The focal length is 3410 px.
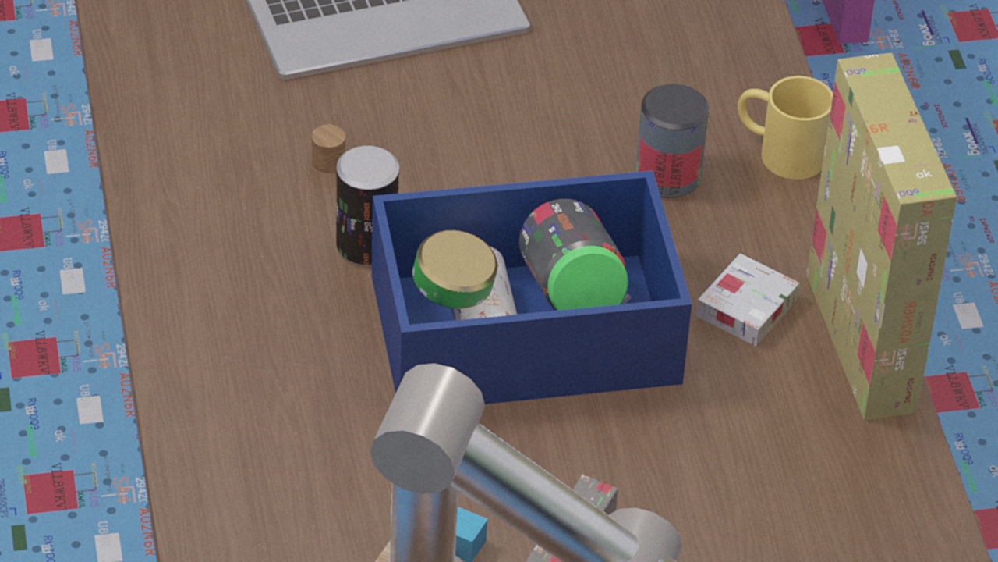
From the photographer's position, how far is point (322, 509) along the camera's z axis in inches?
134.94

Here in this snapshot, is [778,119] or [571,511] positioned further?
[778,119]

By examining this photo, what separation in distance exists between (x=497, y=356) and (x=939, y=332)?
1437 mm

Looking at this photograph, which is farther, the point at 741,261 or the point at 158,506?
the point at 741,261

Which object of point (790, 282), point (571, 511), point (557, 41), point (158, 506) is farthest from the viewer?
point (557, 41)

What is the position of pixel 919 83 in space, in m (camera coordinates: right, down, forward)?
(0.635, -0.299, 5.153)

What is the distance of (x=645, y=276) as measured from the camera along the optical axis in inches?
144.44

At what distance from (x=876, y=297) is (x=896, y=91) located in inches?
8.20

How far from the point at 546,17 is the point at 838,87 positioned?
0.583 meters

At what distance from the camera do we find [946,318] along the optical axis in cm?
480.5

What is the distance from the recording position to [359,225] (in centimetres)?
362.7

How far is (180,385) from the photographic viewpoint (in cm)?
354.0

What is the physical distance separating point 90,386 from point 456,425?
69.14 inches

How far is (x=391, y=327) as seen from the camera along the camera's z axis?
3.519 m

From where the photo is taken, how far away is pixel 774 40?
3959 millimetres

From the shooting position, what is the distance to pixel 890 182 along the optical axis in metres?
3.344

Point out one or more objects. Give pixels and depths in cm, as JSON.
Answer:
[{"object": "mug", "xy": [792, 126], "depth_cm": 374.1}, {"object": "can", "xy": [355, 198], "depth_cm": 360.0}]

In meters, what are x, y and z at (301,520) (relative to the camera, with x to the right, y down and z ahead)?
(-0.198, 0.239, 3.416)
